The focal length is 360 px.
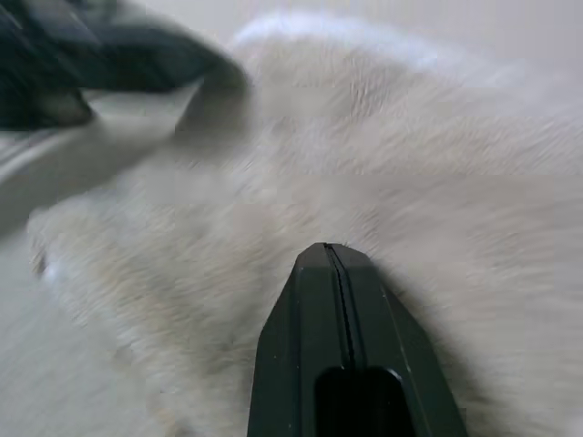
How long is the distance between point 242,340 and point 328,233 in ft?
0.119

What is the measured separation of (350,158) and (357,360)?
6.3 cm

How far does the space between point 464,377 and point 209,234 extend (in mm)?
71

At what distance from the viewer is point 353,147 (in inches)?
4.19

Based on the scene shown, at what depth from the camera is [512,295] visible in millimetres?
80

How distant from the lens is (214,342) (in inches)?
3.20

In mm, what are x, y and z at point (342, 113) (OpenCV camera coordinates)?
(17, -32, 112)

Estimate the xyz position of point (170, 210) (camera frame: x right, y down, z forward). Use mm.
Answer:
(-35, -2, 108)

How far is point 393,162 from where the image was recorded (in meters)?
0.100

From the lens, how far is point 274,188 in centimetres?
11.0

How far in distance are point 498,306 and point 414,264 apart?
0.81 inches

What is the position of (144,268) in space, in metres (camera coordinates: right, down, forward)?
(-0.037, 0.013, 0.093)

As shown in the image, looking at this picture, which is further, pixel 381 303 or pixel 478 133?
pixel 478 133

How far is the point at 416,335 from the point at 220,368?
0.137 ft

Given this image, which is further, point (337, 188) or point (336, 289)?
point (337, 188)

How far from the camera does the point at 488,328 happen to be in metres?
0.079

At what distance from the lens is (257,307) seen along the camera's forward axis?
0.288 feet

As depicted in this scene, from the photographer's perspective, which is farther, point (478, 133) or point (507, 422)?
point (478, 133)

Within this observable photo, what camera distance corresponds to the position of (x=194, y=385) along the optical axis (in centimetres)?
7.8

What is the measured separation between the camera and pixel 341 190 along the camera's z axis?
0.104 meters
